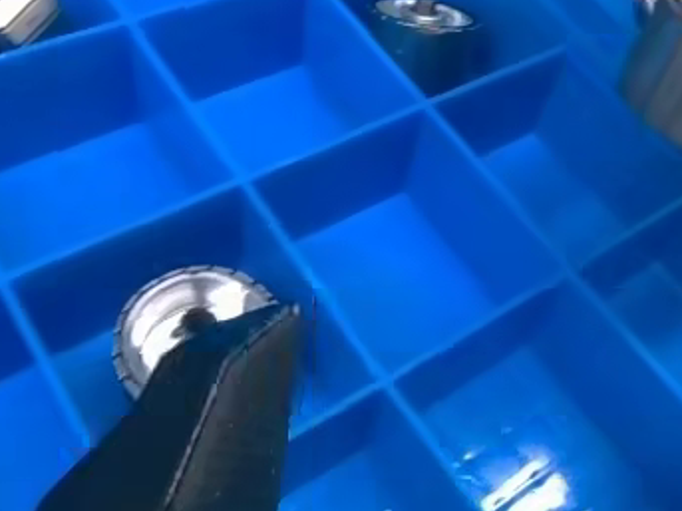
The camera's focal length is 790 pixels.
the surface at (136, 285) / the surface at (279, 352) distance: 96 mm.
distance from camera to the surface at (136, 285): 185 mm.
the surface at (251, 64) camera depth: 237 mm.
